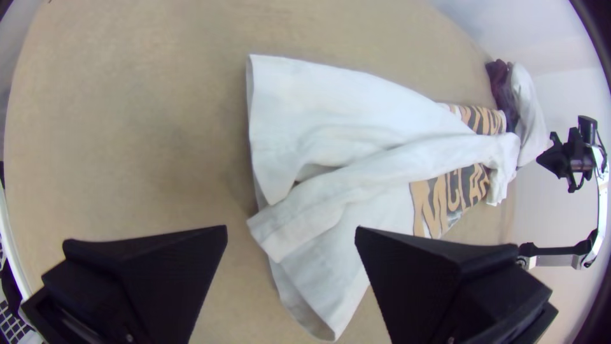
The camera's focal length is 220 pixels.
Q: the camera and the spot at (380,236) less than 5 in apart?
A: Yes.
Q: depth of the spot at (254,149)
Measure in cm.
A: 13.3 cm.
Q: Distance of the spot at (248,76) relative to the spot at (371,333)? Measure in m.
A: 0.309 m.
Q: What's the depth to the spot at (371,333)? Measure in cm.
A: 21.0 cm.
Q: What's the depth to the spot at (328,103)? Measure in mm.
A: 158 mm.
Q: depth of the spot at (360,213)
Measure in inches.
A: 6.6 in.
